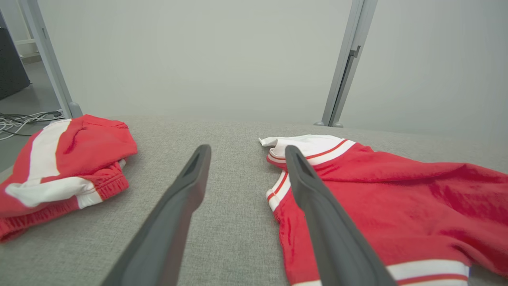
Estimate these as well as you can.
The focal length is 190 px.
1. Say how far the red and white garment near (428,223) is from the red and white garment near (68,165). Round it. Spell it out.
fourteen inches
